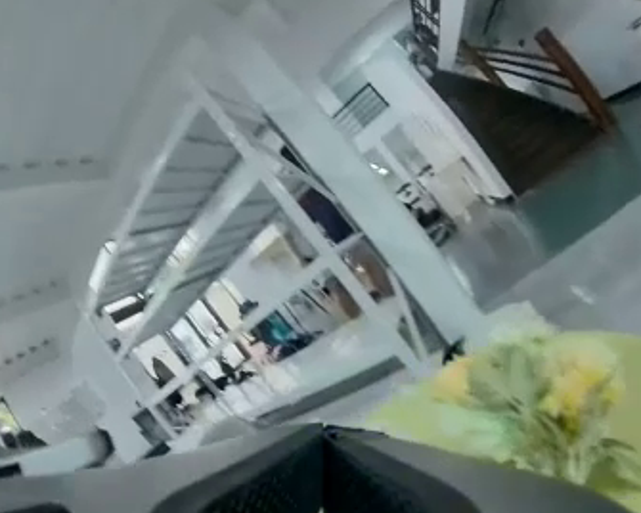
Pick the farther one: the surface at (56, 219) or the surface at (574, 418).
the surface at (56, 219)

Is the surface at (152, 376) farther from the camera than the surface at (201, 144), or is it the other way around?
the surface at (152, 376)

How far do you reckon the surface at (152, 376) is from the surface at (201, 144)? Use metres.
5.48 m

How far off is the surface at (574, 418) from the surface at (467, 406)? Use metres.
0.16 m

